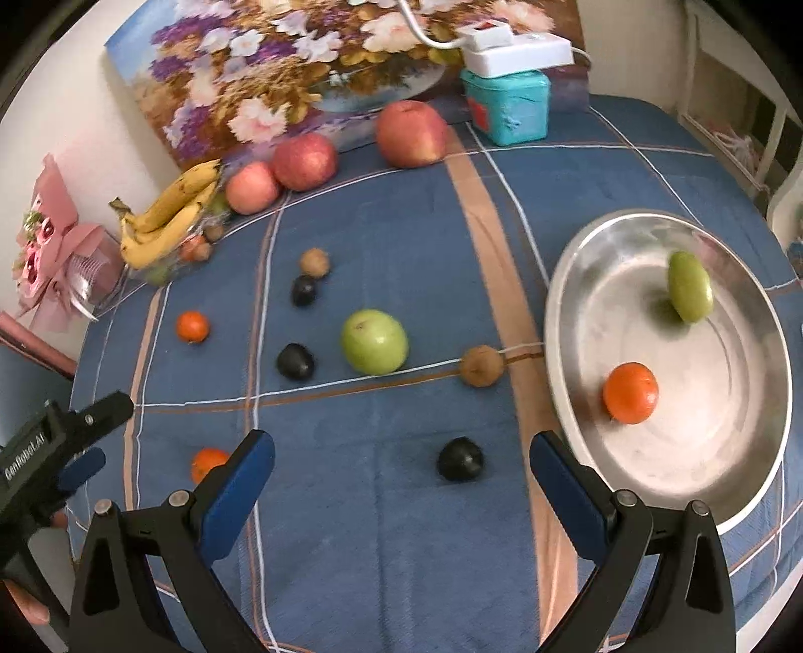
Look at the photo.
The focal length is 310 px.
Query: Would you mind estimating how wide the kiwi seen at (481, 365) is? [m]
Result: 0.025 metres
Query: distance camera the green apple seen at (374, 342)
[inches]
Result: 6.8 inches
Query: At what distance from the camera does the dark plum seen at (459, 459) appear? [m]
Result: 0.158 metres
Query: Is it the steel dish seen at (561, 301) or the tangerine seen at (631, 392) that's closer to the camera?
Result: the tangerine
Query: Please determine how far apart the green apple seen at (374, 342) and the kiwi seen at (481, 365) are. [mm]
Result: 63 millimetres
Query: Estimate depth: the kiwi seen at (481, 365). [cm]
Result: 17.3 centimetres
